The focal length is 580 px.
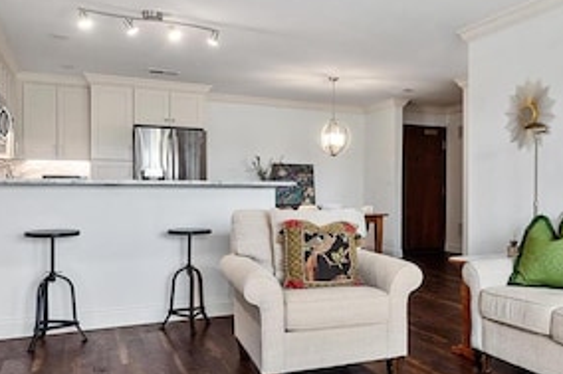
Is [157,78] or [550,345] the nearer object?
[550,345]

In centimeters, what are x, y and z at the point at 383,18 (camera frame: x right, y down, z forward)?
(85, -136, 461)

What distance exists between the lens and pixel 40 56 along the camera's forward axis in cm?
655

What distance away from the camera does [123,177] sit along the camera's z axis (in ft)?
25.2

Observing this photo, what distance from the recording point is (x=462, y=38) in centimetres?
486

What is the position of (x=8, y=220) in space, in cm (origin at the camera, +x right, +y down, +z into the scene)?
(-186, 25, 460)

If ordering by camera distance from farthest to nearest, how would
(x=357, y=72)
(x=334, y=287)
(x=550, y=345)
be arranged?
(x=357, y=72), (x=334, y=287), (x=550, y=345)

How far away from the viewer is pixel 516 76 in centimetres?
417

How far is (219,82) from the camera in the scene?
7.60 meters

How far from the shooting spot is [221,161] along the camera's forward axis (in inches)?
337

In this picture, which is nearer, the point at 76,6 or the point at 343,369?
the point at 343,369

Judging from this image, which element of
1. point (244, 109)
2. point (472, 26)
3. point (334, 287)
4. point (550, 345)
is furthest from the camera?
point (244, 109)

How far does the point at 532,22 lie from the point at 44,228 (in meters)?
3.89

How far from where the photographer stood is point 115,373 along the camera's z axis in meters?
3.52

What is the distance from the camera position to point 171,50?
6.03 meters

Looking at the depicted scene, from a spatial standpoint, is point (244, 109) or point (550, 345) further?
point (244, 109)

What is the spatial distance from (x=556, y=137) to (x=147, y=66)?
15.2ft

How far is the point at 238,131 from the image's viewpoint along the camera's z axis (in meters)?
8.64

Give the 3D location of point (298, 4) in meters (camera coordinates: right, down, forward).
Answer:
(0.16, -1.36, 4.41)

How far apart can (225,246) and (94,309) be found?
1.06m

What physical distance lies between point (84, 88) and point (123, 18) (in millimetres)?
2912

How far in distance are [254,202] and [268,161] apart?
11.9 ft

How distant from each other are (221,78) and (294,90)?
106 centimetres
